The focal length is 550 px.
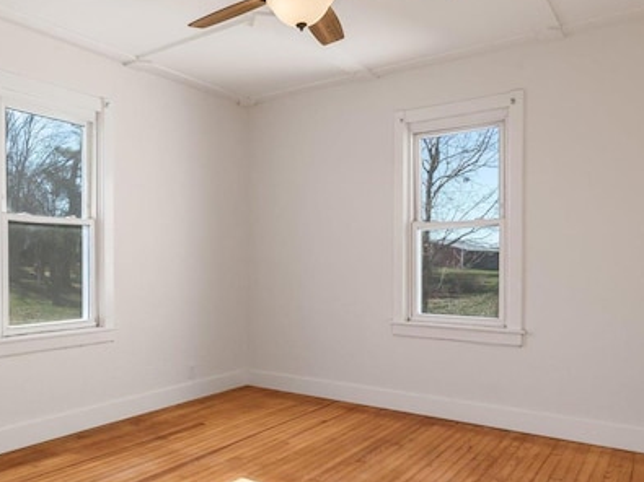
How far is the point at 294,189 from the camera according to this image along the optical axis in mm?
5226

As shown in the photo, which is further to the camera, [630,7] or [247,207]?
[247,207]

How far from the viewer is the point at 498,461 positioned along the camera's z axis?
136 inches

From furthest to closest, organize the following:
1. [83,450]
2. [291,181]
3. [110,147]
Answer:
[291,181]
[110,147]
[83,450]

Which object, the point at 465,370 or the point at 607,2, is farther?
the point at 465,370

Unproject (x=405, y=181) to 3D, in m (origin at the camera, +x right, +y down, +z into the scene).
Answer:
(0.66, -0.48, 4.65)

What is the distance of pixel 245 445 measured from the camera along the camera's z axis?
3588 millimetres

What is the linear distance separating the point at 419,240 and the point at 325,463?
208cm

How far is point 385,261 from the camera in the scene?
15.4 feet

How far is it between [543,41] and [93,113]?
3266 millimetres

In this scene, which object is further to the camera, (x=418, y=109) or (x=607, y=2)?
(x=418, y=109)

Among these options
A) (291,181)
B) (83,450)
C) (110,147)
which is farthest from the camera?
(291,181)

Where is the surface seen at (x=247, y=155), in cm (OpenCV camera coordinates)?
(-76, -85, 553)

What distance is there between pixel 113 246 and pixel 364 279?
6.90ft

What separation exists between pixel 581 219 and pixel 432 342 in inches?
54.5

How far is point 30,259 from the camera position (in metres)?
3.60

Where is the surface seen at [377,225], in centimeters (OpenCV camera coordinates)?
(45, -12, 475)

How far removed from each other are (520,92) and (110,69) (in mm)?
3037

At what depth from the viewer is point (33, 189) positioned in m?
3.65

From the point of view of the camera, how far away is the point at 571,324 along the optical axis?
3988 millimetres

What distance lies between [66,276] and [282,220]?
2116 mm

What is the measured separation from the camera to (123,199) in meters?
4.21

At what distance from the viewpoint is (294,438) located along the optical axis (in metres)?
3.76
